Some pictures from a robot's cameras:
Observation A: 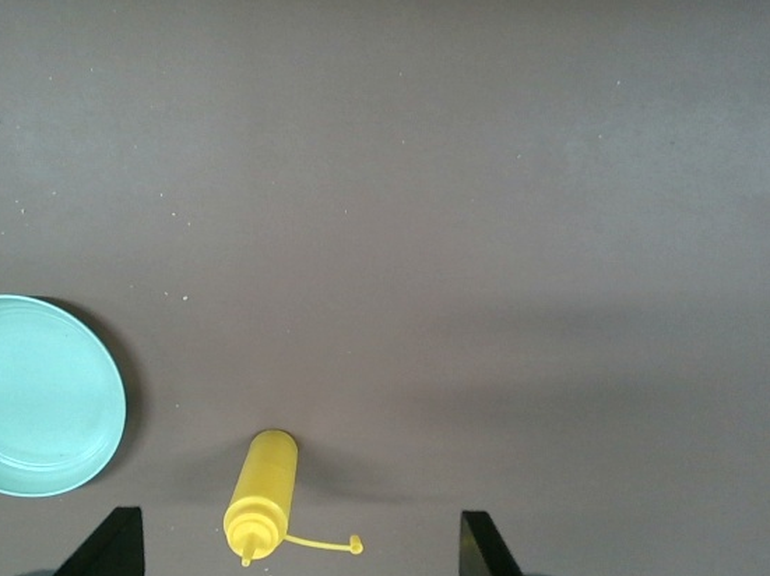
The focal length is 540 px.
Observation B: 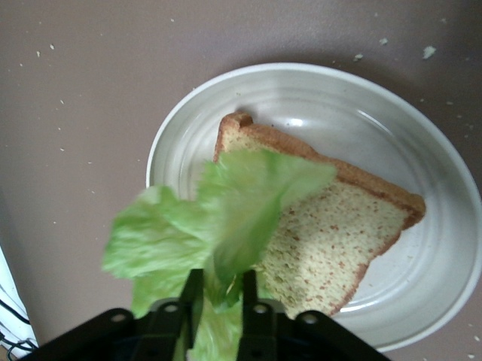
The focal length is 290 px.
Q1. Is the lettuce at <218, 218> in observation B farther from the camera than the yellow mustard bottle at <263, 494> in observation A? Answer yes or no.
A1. No.

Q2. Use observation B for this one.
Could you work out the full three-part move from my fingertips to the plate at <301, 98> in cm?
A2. Right 4.1 cm / up 10.3 cm / back 0.2 cm.

